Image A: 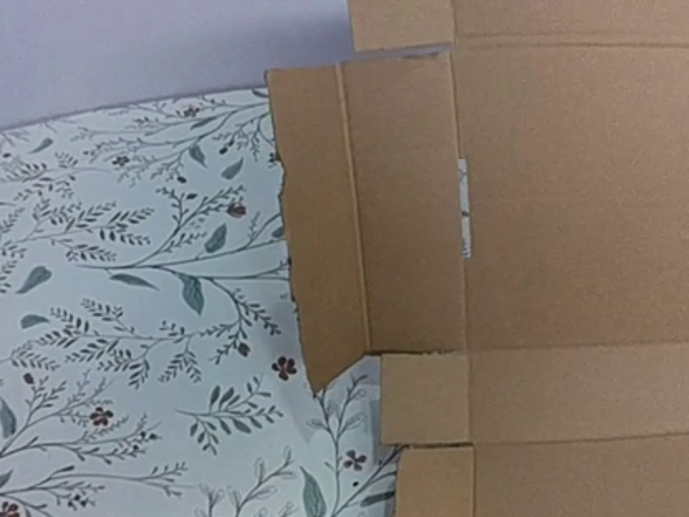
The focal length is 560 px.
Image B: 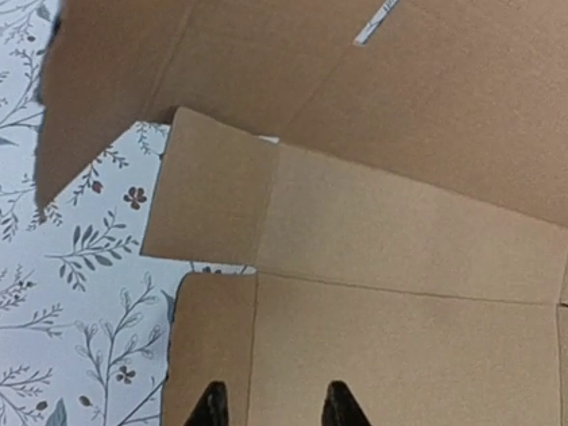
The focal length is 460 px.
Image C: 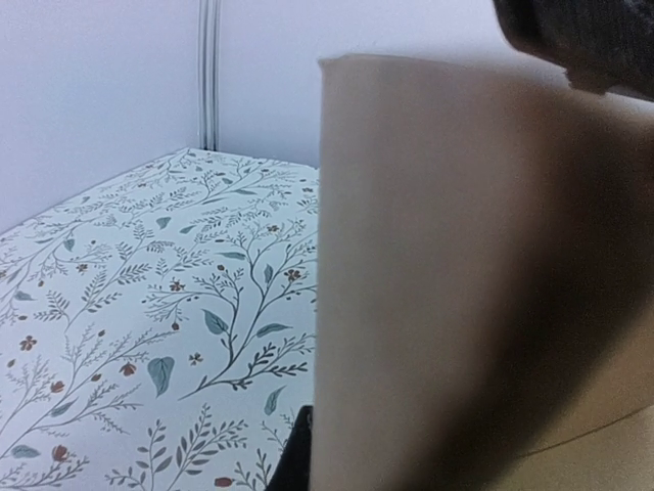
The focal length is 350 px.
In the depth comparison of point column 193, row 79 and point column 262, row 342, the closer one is point column 262, row 342.
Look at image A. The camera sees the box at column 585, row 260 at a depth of 30.6 centimetres.
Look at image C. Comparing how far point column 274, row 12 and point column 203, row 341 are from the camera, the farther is point column 274, row 12.
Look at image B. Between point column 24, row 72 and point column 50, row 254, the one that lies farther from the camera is point column 24, row 72.
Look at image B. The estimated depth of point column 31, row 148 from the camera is 32.5 centimetres.
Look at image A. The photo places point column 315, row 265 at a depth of 29.1 centimetres.
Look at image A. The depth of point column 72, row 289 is 39.6 centimetres.
